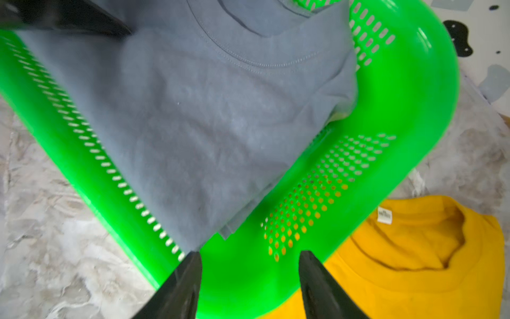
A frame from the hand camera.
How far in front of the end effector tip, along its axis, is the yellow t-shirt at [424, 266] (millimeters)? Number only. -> 60
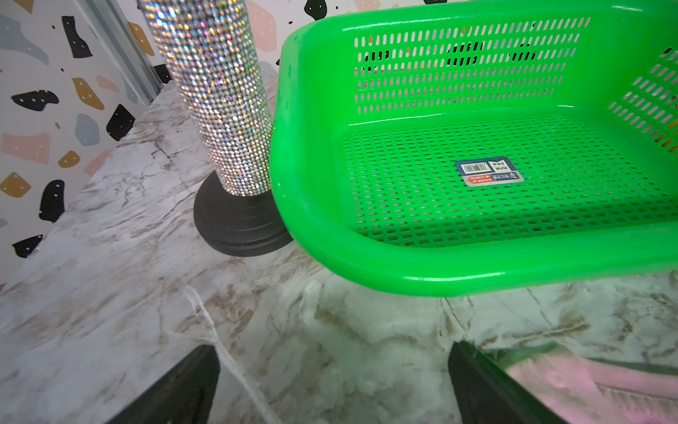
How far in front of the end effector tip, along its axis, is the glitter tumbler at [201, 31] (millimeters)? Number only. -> 43
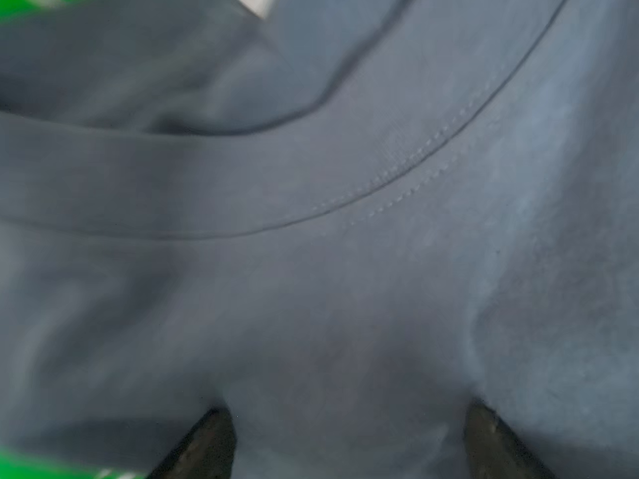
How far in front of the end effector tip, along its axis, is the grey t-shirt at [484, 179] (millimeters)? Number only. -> 18
